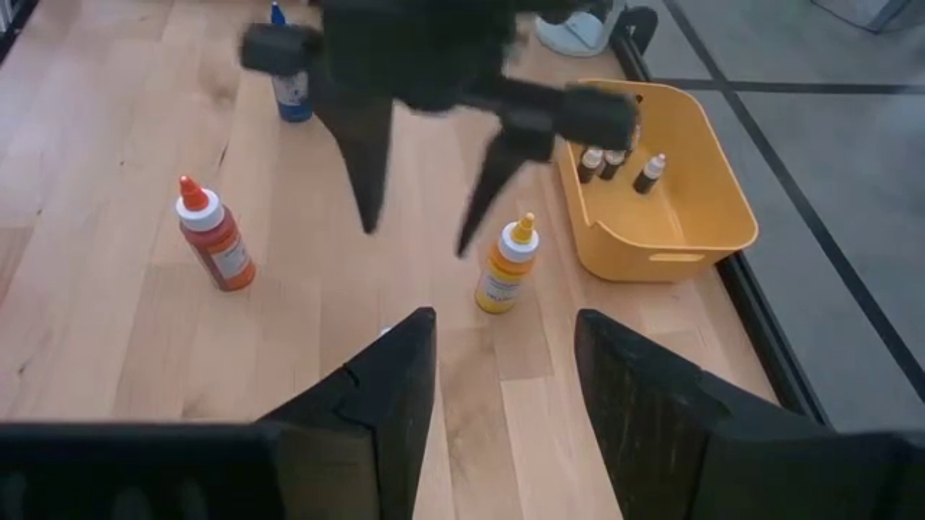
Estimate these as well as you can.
Operator: Estimate the camera's range to the yellow bottle @ column 509, row 265. A rough figure will do. Reply in plain English.
Robot: Roughly 34 cm from the viewpoint.
Operator: Forward gap along the approach axis between gripper tips and the orange-capped bottle @ column 207, row 221? A rough figure will do. Reply in plain English.
Robot: 21 cm.
Operator: I want to know the distance between the gripper fingertips and the yellow bin @ column 682, row 228. A rough figure will do. Reply in plain English.
Robot: Around 43 cm to the yellow bin @ column 682, row 228.
Operator: Tell me which way, left or right, the TCP should go for the orange-capped bottle @ column 207, row 221. Reply in plain English.
Robot: Looks like left.
Operator: The gripper must shift which way to line up with the yellow bottle @ column 509, row 265, left or right? Reply in plain English.
Robot: Right, I think.
